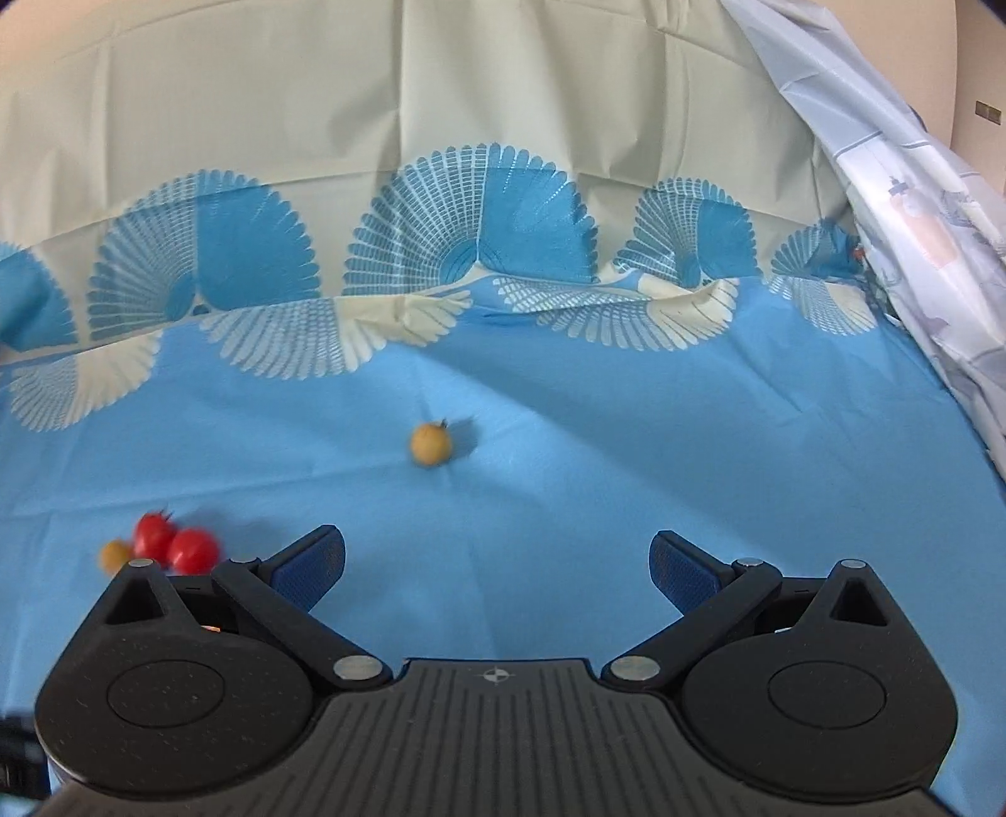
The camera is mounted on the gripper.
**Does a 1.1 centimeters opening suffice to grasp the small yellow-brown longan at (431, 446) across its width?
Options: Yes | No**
No

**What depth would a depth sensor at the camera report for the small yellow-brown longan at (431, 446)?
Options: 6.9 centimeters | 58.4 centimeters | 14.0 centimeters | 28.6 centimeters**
28.6 centimeters

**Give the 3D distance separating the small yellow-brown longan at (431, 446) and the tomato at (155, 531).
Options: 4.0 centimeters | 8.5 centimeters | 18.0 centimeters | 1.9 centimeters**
18.0 centimeters

